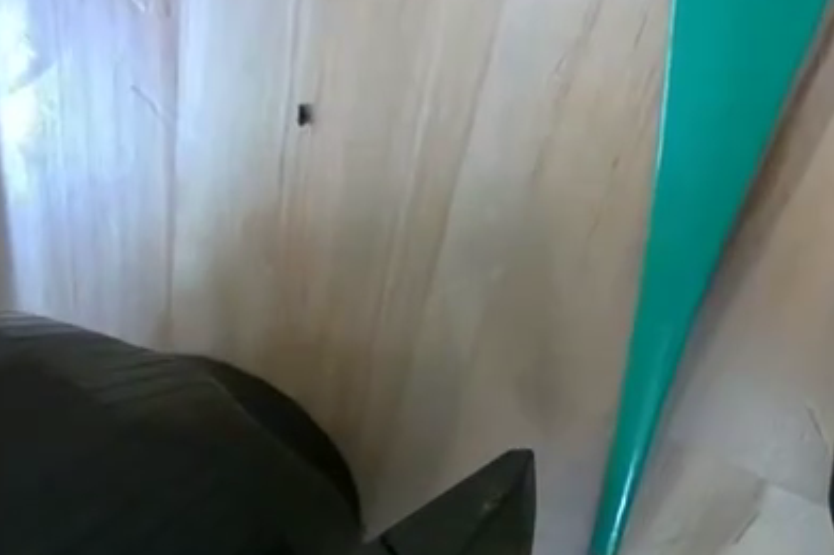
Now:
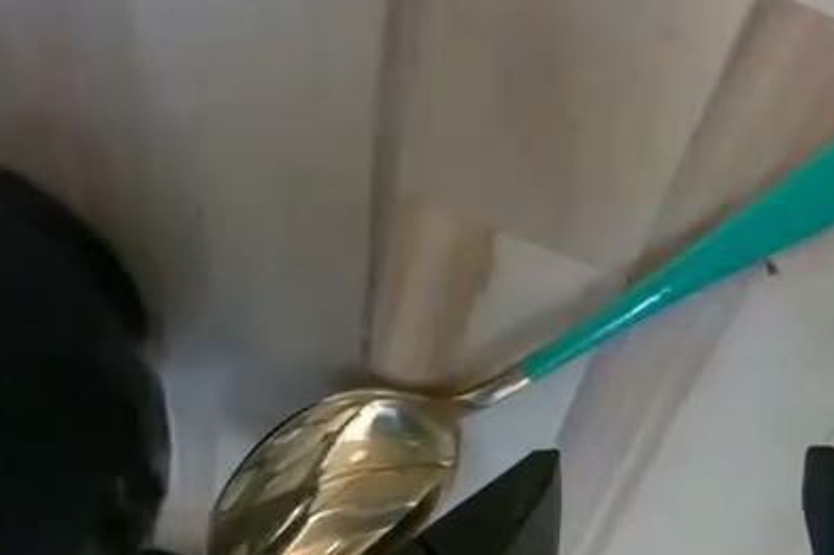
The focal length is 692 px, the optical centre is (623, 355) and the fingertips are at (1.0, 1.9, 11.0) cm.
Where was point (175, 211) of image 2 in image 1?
[425, 433]
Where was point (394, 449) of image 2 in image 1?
out of view
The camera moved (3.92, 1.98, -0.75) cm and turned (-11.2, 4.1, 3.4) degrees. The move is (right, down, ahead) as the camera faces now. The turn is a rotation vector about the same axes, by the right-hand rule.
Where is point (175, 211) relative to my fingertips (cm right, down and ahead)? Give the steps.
In image 1: (425, 433)
Lens distortion: small
Without the rotation = (425, 433) rotated by (11.2, -4.1, -3.4) degrees = (372, 311)
Parallax in x = 372 - 175 = 197 px
Pixels from centre = 372 - 623 = -251 px
Depth = (focal length * move right - pixels from centre * move ahead) / parallax = (692 * 3.92 - (-251) * (-0.75)) / 197 = (2712.64 - 188.25) / 197 = 2524.39 / 197 = 12.8 cm
Right of the camera = (x - centre x) * depth / focal length = (175 - 623) * 12.8 / 692 = -8.3 cm
Down from the camera = (y - centre y) * depth / focal length = (211 - 355) * 12.8 / 692 = -2.7 cm
Offset = (right, down, depth) - fingertips = (-8.3, -2.7, 12.8) - (1.0, 1.9, 11.0) = (-9.3, -4.6, 1.8) cm
Would the fingertips close on that exact spot? no
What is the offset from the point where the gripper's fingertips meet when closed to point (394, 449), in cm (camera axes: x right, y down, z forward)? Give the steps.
In image 1: out of view, so can't triangulate
Estimated depth: about 15.3 cm
Right of the camera = (x - centre x) * depth / focal length = (394 - 623) * 15.3 / 692 = -5.1 cm
Down from the camera = (y - centre y) * depth / focal length = (449 - 355) * 15.3 / 692 = 2.1 cm
Offset = (right, down, depth) - fingertips = (-5.1, 2.1, 15.3) - (1.0, 1.9, 11.0) = (-6.1, 0.2, 4.3) cm
Would the fingertips close on that exact spot? no
